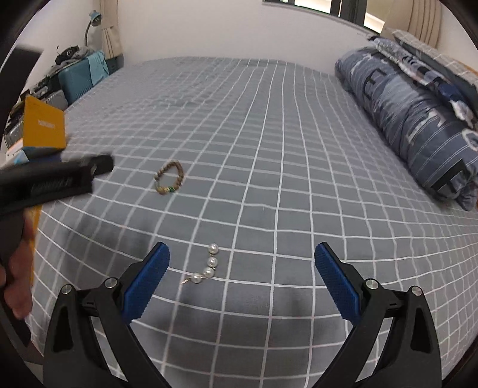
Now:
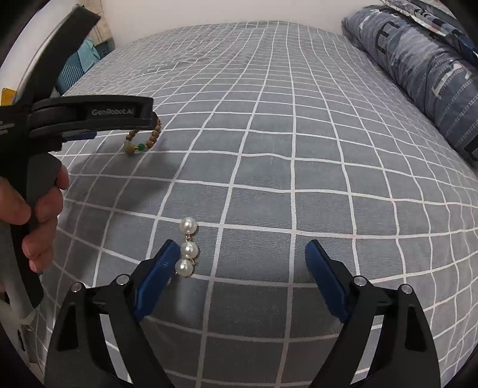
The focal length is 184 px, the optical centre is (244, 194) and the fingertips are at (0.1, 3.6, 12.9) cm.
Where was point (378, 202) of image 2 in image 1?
[333, 238]
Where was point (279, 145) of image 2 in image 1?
[269, 198]
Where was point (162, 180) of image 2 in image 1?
[191, 217]
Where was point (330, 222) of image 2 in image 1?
[298, 251]
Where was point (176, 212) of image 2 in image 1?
[203, 239]
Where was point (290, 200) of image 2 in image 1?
[274, 236]
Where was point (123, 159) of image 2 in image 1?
[156, 196]
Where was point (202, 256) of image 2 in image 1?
[220, 267]
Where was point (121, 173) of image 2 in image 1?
[156, 208]
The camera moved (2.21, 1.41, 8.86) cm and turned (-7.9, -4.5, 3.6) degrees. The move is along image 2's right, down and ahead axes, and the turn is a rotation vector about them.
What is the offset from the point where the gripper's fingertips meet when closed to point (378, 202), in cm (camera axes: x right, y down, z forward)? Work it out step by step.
Same point in image 1: (333, 238)
Lens distortion: too large to triangulate
Depth ≈ 13.1 cm
Right of the camera ≈ 11.9 cm
Down from the camera ≈ 0.7 cm
From the fingertips = (right, down, depth) - fingertips = (11.9, 0.7, 13.1) - (0.1, 3.6, 12.9) = (11.8, -2.9, 0.2) cm
Would closing now pinch that exact spot? no
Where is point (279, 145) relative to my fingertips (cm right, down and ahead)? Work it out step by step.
Same point in image 1: (269, 198)
Lens distortion: too large to triangulate
Depth ≈ 17.3 cm
Right of the camera ≈ 3.4 cm
Down from the camera ≈ -4.8 cm
From the fingertips = (right, down, depth) - fingertips = (3.4, -4.8, 17.3) - (0.1, 3.6, 12.9) = (3.3, -8.4, 4.4) cm
Would closing now pinch that exact spot? no
